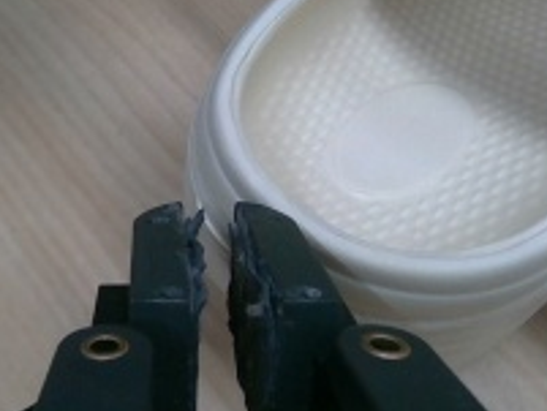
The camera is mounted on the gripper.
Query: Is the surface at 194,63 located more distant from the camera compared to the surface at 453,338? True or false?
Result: true
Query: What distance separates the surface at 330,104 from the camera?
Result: 16.9cm
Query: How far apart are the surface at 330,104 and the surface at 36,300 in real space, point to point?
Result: 9.8cm
